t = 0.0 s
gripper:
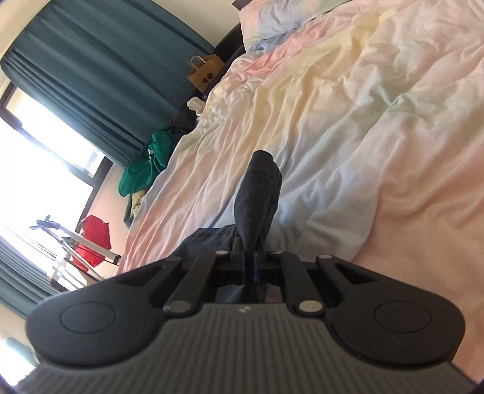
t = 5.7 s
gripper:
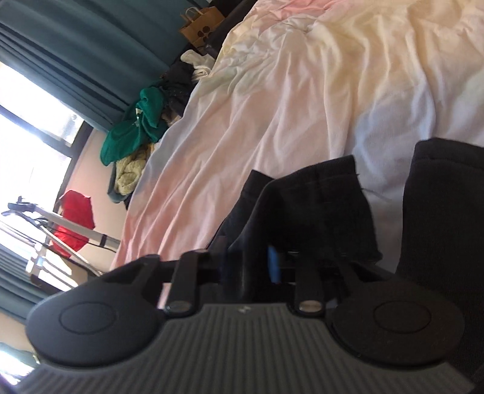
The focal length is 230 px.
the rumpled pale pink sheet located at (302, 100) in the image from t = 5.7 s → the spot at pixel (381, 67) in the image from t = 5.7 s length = 0.12 m
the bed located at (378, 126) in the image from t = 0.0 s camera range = 0.19 m
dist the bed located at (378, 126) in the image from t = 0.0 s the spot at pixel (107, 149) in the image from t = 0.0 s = 1.78 m
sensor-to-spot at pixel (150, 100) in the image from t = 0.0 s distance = 1.59 m
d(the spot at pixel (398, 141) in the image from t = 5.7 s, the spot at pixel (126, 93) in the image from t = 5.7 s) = 1.60 m
